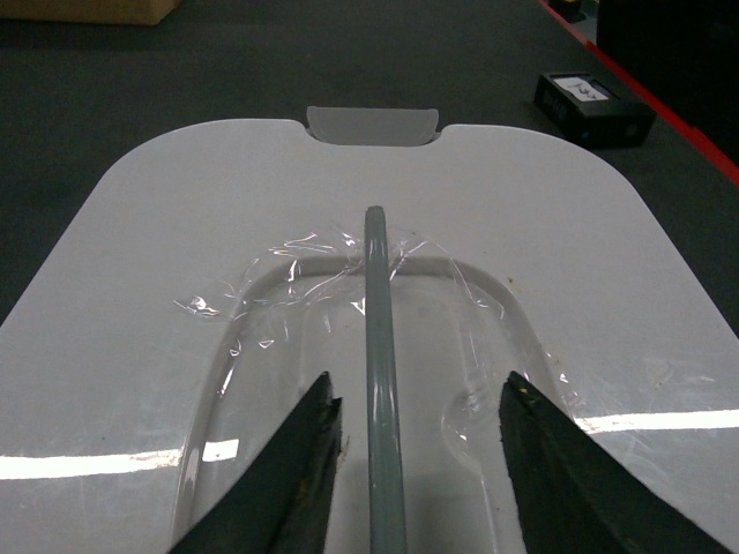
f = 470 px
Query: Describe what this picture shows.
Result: Two dark gripper fingers are on either side of a long grey stick, above a pale panel with rounded corners and crinkled clear plastic on it, with a dark surface and a few boxy objects behind.
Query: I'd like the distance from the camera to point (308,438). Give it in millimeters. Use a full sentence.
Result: The image puts point (308,438) at a depth of 78 mm.
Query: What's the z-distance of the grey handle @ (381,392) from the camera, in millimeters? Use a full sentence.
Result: From the viewpoint of this photo, the grey handle @ (381,392) is 93 mm away.
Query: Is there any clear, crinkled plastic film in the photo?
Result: Yes, there is.
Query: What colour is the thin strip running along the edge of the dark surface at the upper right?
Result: Red
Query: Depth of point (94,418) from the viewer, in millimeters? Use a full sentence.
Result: The camera's distance to point (94,418) comes out to 123 mm.
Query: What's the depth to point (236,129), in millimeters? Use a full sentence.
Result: In this image, the depth of point (236,129) is roughly 192 mm.
